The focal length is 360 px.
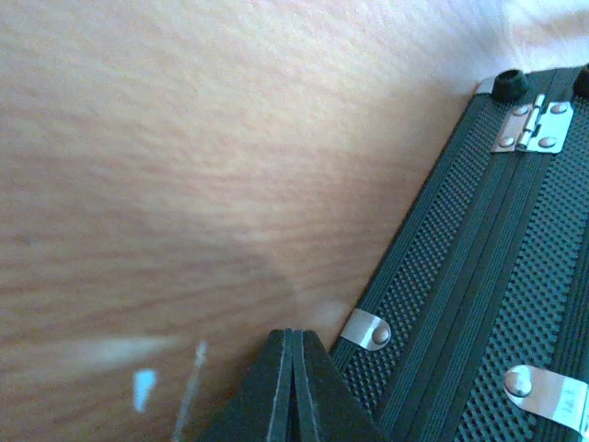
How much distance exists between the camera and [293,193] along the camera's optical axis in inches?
3.35

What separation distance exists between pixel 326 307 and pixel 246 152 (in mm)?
52

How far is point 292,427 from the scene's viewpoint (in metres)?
0.07

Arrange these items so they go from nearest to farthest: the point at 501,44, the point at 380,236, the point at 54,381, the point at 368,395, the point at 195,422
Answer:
the point at 54,381 < the point at 195,422 < the point at 368,395 < the point at 380,236 < the point at 501,44

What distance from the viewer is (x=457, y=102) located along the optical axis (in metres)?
0.15

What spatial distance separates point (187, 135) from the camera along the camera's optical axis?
0.206 feet

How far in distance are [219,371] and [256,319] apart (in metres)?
0.01

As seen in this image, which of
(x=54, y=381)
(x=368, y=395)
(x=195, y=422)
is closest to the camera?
(x=54, y=381)

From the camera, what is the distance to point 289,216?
8.5cm

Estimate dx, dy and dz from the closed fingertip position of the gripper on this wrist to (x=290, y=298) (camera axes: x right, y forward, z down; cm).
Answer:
(-0.1, -0.5, -1.5)

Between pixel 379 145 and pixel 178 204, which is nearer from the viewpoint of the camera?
pixel 178 204

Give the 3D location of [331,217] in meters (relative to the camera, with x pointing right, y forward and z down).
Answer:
(0.011, 0.098, -0.001)

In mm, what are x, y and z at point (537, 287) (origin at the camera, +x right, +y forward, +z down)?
(64, 93, 17)

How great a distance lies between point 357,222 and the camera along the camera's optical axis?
0.352ft

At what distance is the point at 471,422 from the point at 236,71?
0.09 m

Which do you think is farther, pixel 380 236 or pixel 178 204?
pixel 380 236

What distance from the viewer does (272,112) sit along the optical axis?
77 mm

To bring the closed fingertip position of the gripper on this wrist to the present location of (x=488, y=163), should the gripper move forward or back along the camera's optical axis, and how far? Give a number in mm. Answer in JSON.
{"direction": "forward", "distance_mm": 29}

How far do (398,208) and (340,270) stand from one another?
1.35 inches

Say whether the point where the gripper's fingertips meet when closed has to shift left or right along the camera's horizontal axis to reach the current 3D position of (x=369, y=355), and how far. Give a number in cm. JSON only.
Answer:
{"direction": "right", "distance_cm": 2.2}

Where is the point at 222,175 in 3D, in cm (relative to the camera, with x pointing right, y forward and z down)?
(-1.3, 7.0, -0.9)

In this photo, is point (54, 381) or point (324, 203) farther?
point (324, 203)

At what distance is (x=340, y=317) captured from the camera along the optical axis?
0.11 metres

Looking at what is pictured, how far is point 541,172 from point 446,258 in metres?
0.04

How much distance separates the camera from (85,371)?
0.06 meters

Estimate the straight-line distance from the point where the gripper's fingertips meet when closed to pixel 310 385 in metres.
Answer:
0.03
